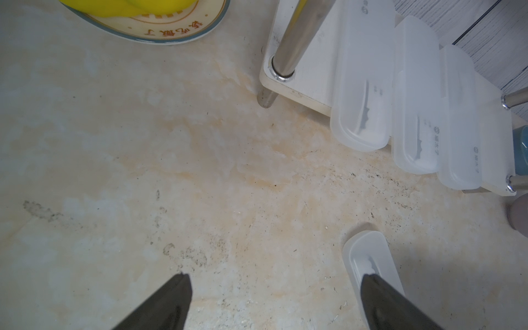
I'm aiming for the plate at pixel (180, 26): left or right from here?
Left.
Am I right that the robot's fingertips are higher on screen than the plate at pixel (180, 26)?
No.
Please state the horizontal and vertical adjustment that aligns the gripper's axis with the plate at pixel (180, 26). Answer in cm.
Left 10.7 cm and up 13.6 cm.
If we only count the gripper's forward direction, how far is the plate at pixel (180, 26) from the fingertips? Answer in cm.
21.0 cm.
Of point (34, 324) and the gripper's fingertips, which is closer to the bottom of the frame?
Point (34, 324).
